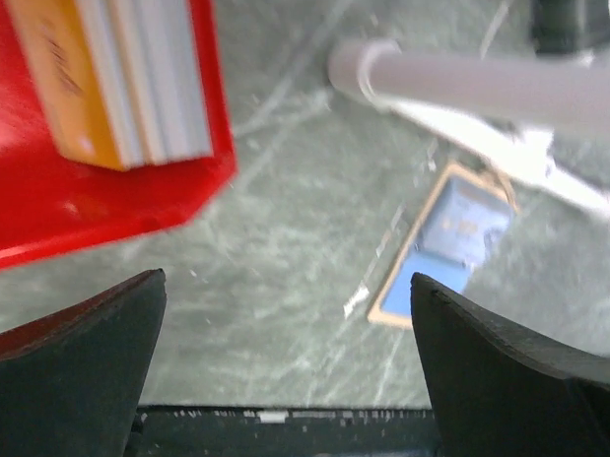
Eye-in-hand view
From the camera, how far is the spot at (x=254, y=45), in millimeters? Number only. Answer: 253
Which is nearer in depth, the spot at (x=149, y=62) or the spot at (x=224, y=401)? Answer: spot at (x=149, y=62)
From the camera's viewpoint, is the spot at (x=491, y=90) closer in than the spot at (x=533, y=298)? Return a boolean. Answer: true
How far back from the spot at (x=454, y=36) is the spot at (x=423, y=257) along the optical axis, in millimeters? Number only. Answer: 75
Using depth, how far is the spot at (x=533, y=298) from the spot at (x=254, y=45), in millimeters? Number only. Answer: 448
